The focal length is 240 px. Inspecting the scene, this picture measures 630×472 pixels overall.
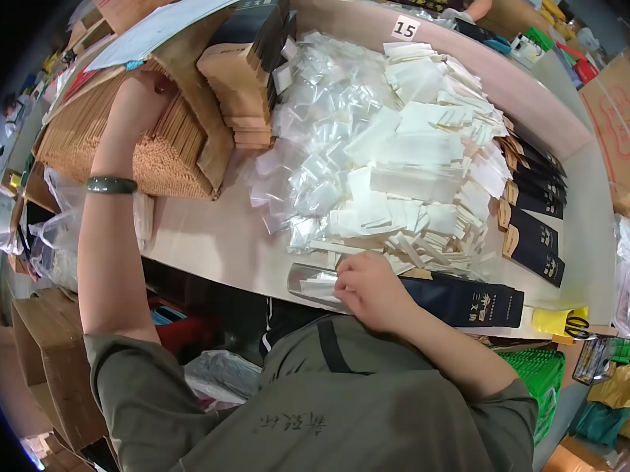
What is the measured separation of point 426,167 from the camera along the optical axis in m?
0.334

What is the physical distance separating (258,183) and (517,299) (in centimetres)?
57.8

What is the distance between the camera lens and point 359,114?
403mm

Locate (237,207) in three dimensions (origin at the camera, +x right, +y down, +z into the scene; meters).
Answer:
(-0.151, -0.057, 0.454)

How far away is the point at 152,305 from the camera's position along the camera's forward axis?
83.8cm

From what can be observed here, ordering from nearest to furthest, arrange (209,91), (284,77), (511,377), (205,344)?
1. (511,377)
2. (209,91)
3. (284,77)
4. (205,344)

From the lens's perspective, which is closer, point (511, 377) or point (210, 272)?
point (511, 377)

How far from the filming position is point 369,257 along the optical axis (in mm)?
339

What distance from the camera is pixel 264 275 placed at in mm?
434

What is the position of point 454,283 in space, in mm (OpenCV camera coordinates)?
(237, 80, 360)

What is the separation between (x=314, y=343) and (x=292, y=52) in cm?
53.1

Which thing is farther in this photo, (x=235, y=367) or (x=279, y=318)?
(x=235, y=367)

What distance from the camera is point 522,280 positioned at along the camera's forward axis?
40.4 cm

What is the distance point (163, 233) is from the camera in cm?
45.3

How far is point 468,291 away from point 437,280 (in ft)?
0.203

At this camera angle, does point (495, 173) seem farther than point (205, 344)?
No

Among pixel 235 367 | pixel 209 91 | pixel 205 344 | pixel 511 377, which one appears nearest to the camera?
pixel 511 377

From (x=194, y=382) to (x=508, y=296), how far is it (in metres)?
0.812

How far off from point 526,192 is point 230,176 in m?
0.719

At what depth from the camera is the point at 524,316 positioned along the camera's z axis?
400 millimetres

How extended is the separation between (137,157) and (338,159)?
0.345 m

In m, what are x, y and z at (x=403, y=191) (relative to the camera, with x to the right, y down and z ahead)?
(0.140, -0.073, 0.366)

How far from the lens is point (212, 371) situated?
0.646 m
